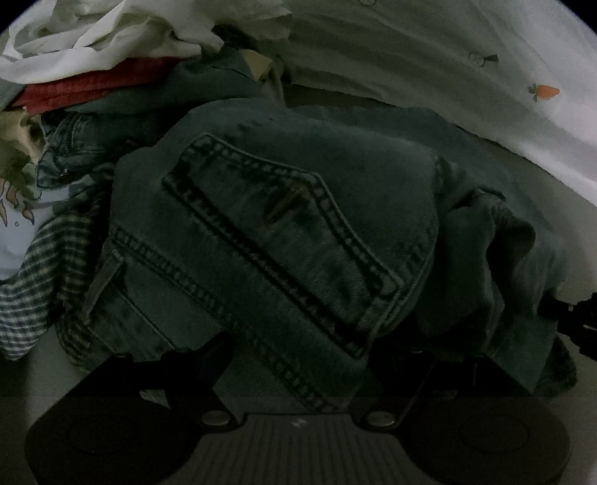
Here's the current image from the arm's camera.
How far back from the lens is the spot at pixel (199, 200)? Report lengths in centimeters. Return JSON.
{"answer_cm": 15.5}
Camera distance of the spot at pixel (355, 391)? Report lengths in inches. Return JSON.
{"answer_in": 5.3}
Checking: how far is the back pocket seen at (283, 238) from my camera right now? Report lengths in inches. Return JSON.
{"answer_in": 5.7}
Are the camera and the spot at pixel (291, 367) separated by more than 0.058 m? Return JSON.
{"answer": true}
